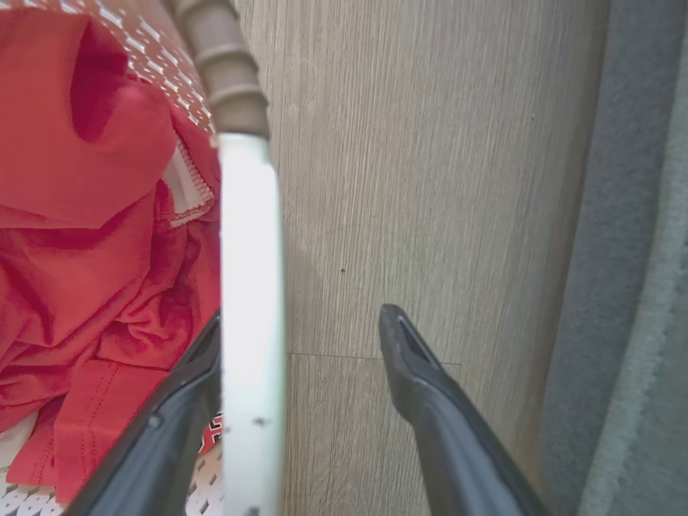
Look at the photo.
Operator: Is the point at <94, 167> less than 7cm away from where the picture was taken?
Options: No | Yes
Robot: No
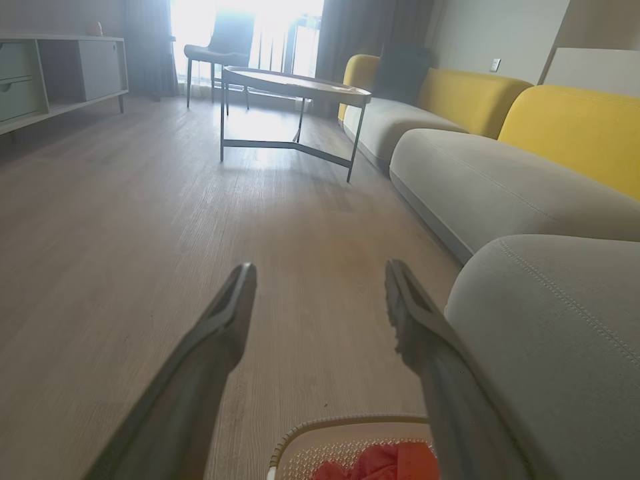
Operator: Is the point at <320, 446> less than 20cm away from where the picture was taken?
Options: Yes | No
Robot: No
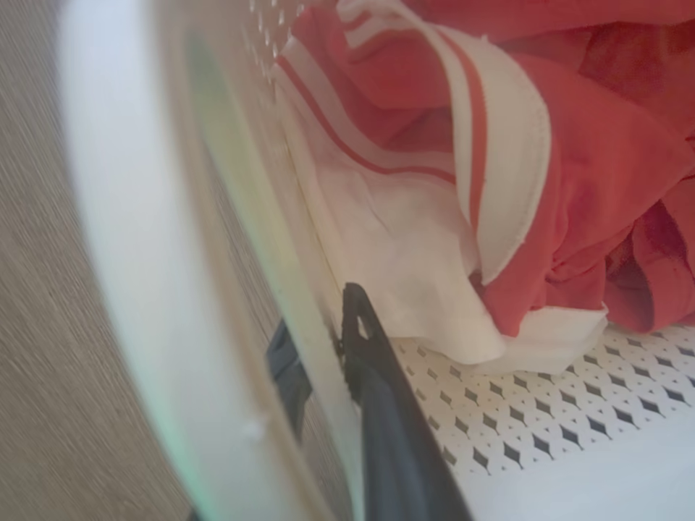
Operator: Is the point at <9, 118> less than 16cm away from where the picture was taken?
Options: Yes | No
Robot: No
